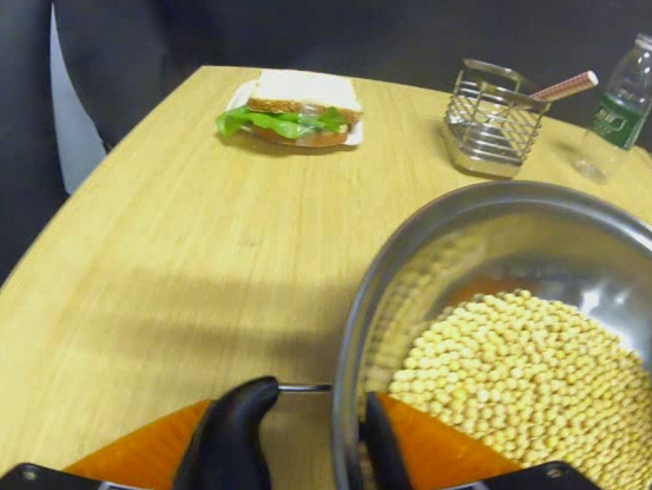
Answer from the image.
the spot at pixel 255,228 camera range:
25.7 cm
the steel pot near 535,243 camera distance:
21.0 cm
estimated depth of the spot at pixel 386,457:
9.1 cm
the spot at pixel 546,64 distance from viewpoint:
50.0 cm
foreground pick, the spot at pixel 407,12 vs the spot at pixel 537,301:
the spot at pixel 537,301
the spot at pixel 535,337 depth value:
19.5 cm
